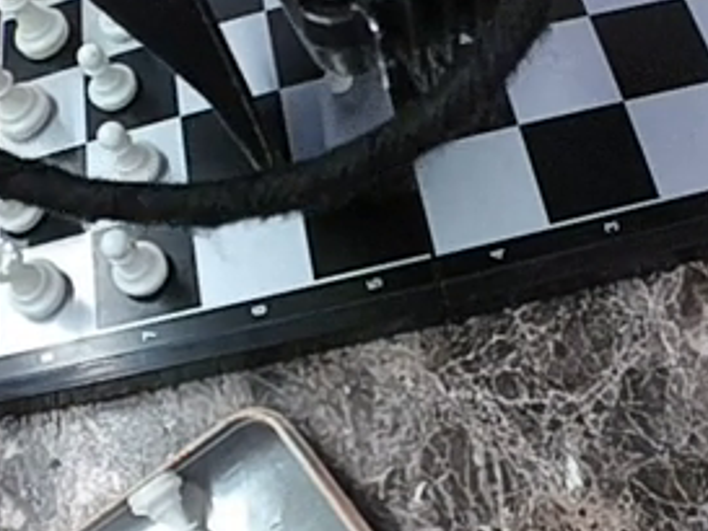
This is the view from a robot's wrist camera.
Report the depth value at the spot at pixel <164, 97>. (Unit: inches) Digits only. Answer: 10.6
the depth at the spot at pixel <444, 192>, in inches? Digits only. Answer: 9.5
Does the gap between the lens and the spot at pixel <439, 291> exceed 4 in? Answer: yes
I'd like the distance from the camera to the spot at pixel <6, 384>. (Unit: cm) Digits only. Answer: 24.1
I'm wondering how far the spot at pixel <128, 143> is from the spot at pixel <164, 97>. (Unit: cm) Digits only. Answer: 2.2
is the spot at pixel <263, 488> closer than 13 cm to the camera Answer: no
